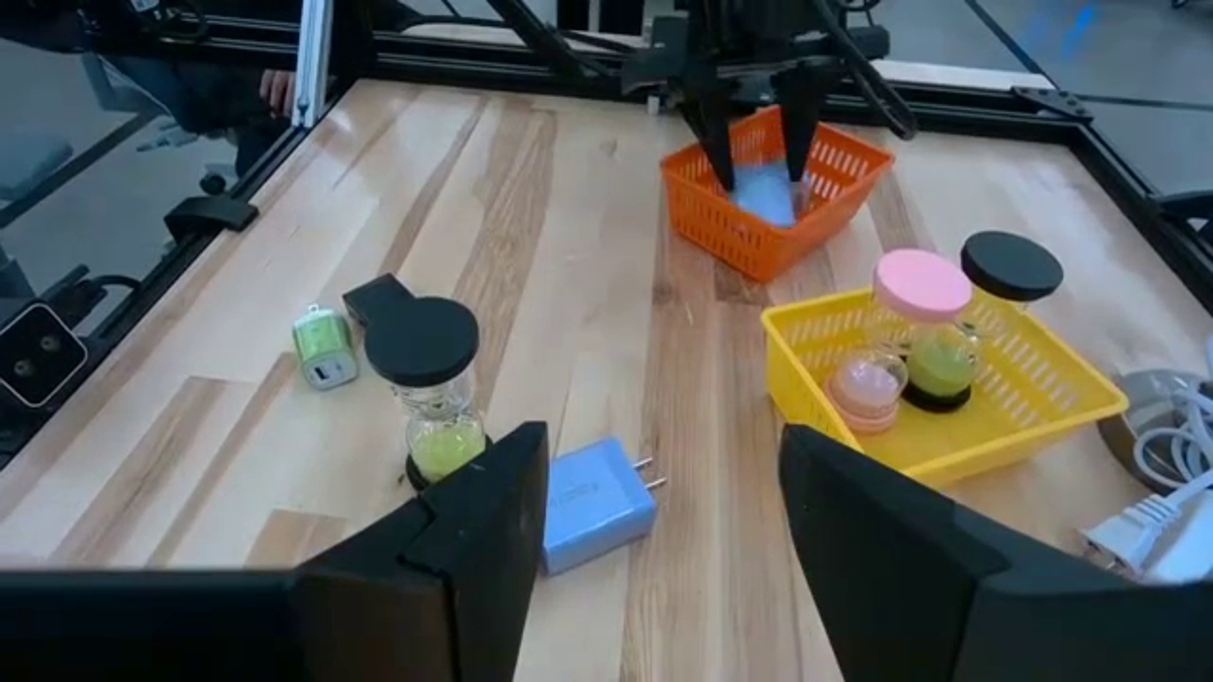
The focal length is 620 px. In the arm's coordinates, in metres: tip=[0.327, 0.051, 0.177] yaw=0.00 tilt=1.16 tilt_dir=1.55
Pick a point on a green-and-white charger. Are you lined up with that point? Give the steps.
Green-and-white charger: pixel (323, 345)
Going straight down, the gripper lands: below the picture
Error right in the picture ≈ -0.160 m
Error up in the picture ≈ 0.175 m
Picture right, in the arm's axes = (cos(yaw), sin(yaw)) = (cos(0.00), sin(0.00)) = (1.000, 0.000)
Picture up, in the arm's axes = (-sin(yaw), cos(yaw)) = (0.000, 1.000)
Move = error right · picture right + error up · picture up = -0.160 · (1.000, 0.000) + 0.175 · (0.000, 1.000) = (-0.160, 0.175) m
Target = tip + move = (0.327, 0.051) + (-0.160, 0.175) = (0.167, 0.226) m
Length of the move = √((-0.160)² + 0.175²) = 0.237 m
Lined up (within 0.02 m)? 0.237 ≥ 0.02, so no
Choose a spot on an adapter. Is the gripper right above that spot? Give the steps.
Adapter: pixel (768, 190)
Going straight down, the gripper lands: below the picture
Error right in the picture ≈ 0.118 m
Error up in the picture ≈ 0.351 m
Picture right, in the arm's axes = (cos(yaw), sin(yaw)) = (cos(0.00), sin(0.00)) = (1.000, 0.000)
Picture up, in the arm's axes = (-sin(yaw), cos(yaw)) = (0.000, 1.000)
Move = error right · picture right + error up · picture up = 0.118 · (1.000, 0.000) + 0.351 · (0.000, 1.000) = (0.118, 0.351) m
Target = tip + move = (0.327, 0.051) + (0.118, 0.351) = (0.445, 0.402) m
Length of the move = √(0.118² + 0.351²) = 0.370 m
Lined up (within 0.02 m)? 0.370 ≥ 0.02, so no
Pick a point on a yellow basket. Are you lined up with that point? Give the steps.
Yellow basket: pixel (1033, 408)
Going straight down, the gripper lands: below the picture
Error right in the picture ≈ 0.239 m
Error up in the picture ≈ 0.157 m
Picture right, in the arm's axes = (cos(yaw), sin(yaw)) = (cos(0.00), sin(0.00)) = (1.000, 0.000)
Picture up, in the arm's axes = (-sin(yaw), cos(yaw)) = (0.000, 1.000)
Move = error right · picture right + error up · picture up = 0.239 · (1.000, 0.000) + 0.157 · (0.000, 1.000) = (0.239, 0.157) m
Target = tip + move = (0.327, 0.051) + (0.239, 0.157) = (0.566, 0.208) m
Length of the move = √(0.239² + 0.157²) = 0.286 m
Lined up (within 0.02 m)? 0.286 ≥ 0.02, so no
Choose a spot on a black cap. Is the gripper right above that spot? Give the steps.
Black cap: pixel (421, 340)
Going straight down, the gripper lands: below the picture
Error right in the picture ≈ -0.082 m
Error up in the picture ≈ 0.116 m
Picture right, in the arm's axes = (cos(yaw), sin(yaw)) = (cos(0.00), sin(0.00)) = (1.000, 0.000)
Picture up, in the arm's axes = (-sin(yaw), cos(yaw)) = (0.000, 1.000)
Move = error right · picture right + error up · picture up = -0.082 · (1.000, 0.000) + 0.116 · (0.000, 1.000) = (-0.082, 0.116) m
Target = tip + move = (0.327, 0.051) + (-0.082, 0.116) = (0.245, 0.167) m
Length of the move = √((-0.082)² + 0.116²) = 0.142 m
Lined up (within 0.02 m)? 0.142 ≥ 0.02, so no
